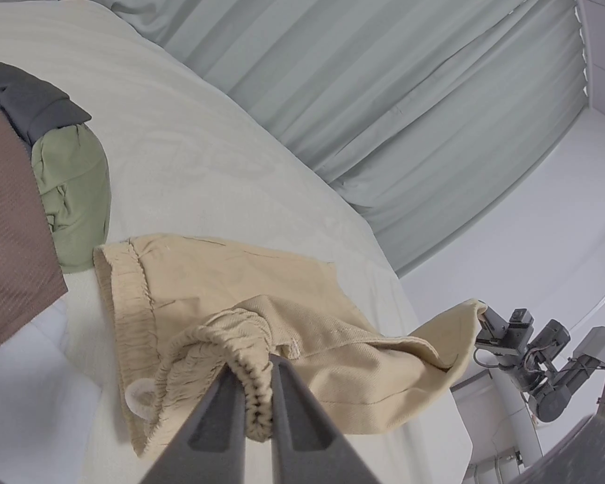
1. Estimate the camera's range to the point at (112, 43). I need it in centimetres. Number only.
37.4
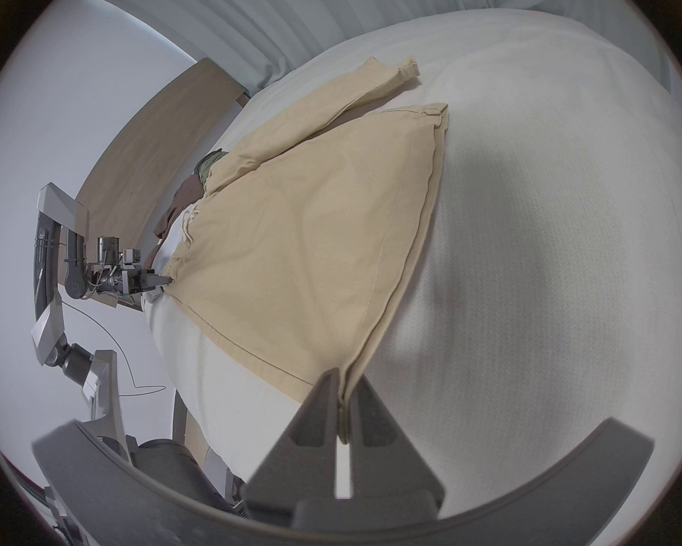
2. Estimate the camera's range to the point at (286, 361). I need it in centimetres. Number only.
11.5
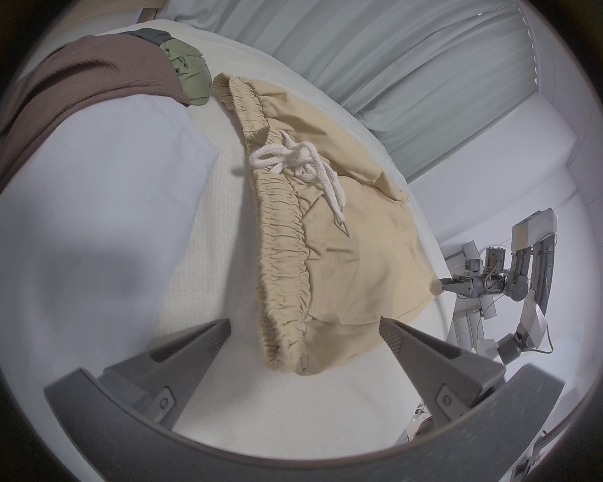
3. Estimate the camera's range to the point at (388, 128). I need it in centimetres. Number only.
116.7
